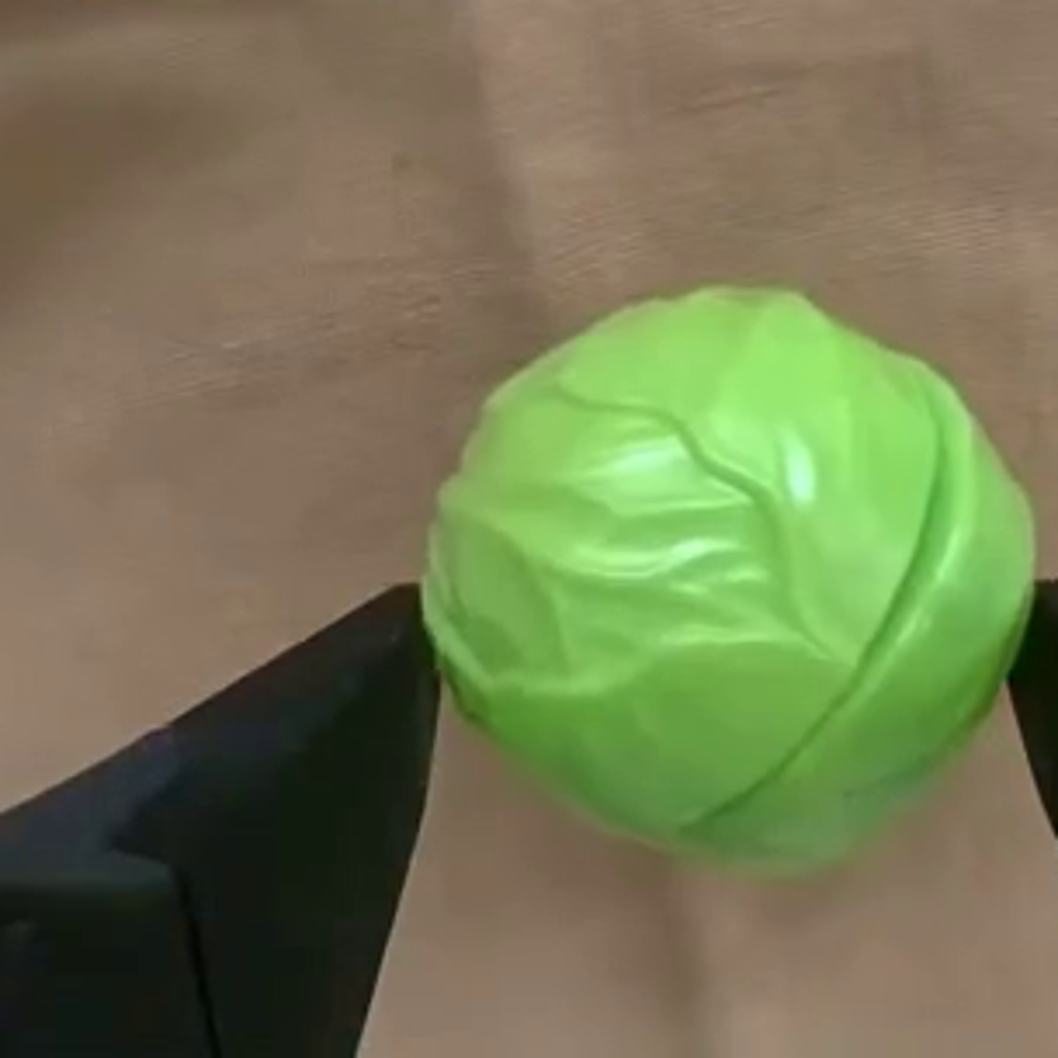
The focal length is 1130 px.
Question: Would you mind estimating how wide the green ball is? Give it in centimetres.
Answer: 4.9

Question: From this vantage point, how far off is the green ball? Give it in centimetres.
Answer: 8.5

